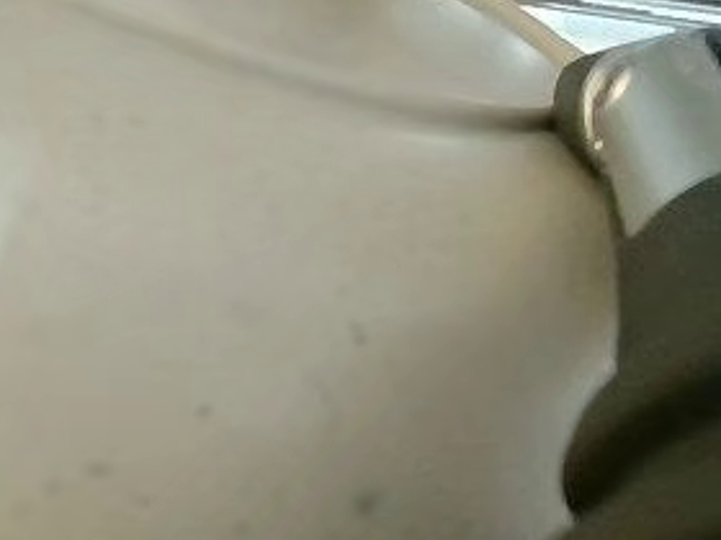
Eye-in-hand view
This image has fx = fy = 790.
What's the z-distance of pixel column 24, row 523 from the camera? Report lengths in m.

Around 0.065 m.

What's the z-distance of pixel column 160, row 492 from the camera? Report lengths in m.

Around 0.067 m.

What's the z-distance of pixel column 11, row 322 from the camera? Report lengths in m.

Around 0.066 m.

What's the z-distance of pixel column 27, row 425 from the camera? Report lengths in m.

Around 0.065 m.

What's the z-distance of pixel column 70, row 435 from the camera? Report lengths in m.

Around 0.066 m.

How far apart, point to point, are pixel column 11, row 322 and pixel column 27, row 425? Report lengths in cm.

I get 0.8 cm.

